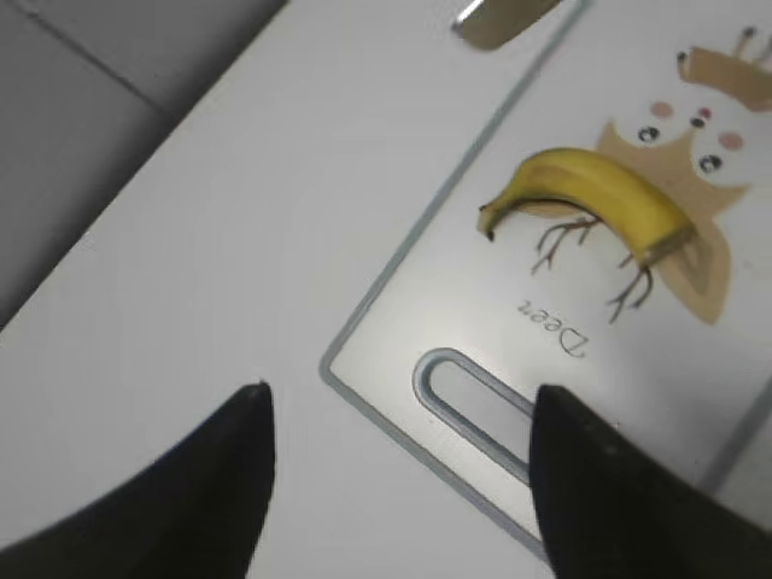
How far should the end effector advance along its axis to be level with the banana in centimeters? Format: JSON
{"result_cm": 23.3}
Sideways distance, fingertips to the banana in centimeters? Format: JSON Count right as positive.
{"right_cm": 10.4}
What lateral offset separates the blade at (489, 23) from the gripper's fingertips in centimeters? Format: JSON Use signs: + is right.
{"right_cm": 6.5}
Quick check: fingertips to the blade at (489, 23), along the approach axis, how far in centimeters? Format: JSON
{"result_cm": 35.5}
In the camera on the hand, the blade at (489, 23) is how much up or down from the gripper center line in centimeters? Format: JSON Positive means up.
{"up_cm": 9.0}
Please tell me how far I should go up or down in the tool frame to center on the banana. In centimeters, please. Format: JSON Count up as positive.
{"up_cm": 0.5}
